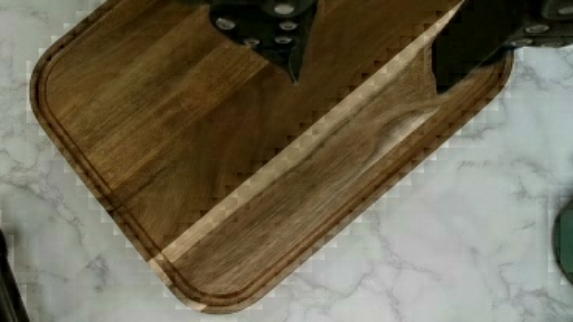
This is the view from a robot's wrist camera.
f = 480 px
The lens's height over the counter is 445 mm.
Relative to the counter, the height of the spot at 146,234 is 18 mm.
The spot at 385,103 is 24 mm above the counter.
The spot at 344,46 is 25 mm above the counter.
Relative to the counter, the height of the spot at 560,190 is 0 mm.
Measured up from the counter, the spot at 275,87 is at 23 mm.
